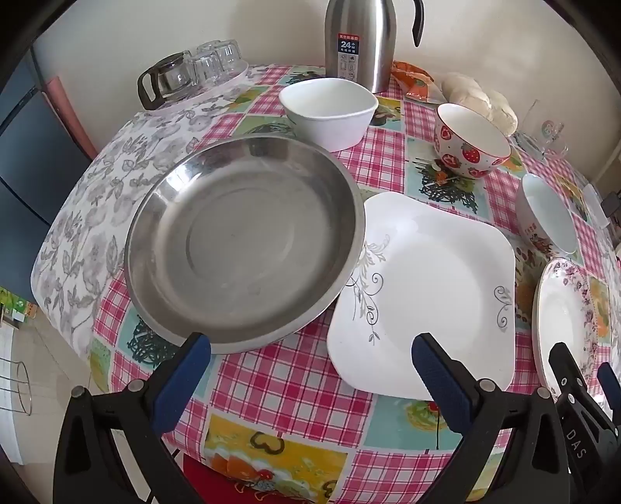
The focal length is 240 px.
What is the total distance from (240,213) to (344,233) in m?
0.11

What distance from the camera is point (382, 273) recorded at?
196mm

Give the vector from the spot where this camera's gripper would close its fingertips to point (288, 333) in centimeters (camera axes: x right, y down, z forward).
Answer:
(-1.4, 1.0, 2.5)

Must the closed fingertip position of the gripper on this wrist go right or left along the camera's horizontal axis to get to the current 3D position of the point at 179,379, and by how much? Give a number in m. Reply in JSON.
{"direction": "left", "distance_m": 0.047}

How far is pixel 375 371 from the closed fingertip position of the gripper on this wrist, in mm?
63

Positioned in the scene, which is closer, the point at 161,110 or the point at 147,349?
the point at 147,349

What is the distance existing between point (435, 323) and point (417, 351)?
3.99 inches

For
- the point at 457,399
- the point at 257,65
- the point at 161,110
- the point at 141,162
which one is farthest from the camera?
the point at 257,65

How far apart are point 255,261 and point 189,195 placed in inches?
4.91

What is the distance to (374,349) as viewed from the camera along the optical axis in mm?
163

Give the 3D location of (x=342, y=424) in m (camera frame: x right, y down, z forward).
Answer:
(0.025, 0.120, 0.152)

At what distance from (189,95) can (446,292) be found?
0.58m

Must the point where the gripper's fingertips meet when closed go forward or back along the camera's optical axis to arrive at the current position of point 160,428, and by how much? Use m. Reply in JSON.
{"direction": "back", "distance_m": 0.079}

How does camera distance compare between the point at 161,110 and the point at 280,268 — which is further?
the point at 161,110

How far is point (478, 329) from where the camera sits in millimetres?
170

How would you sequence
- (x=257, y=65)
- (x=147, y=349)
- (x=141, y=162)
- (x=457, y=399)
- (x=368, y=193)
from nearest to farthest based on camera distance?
(x=457, y=399) → (x=147, y=349) → (x=368, y=193) → (x=141, y=162) → (x=257, y=65)

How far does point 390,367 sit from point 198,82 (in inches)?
23.03

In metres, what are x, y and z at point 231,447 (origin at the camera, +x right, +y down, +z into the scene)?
(-0.063, 0.147, 0.145)

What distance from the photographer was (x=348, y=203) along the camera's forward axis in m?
0.20

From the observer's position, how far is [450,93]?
28.8 centimetres

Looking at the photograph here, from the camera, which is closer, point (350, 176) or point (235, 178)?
point (350, 176)

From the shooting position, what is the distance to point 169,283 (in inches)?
8.12

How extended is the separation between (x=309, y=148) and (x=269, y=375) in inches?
8.59

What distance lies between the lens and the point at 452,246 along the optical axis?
0.653 ft

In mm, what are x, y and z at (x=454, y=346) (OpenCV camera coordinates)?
(123, 67, 168)

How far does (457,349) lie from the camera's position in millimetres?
166

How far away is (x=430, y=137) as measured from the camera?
28.2cm
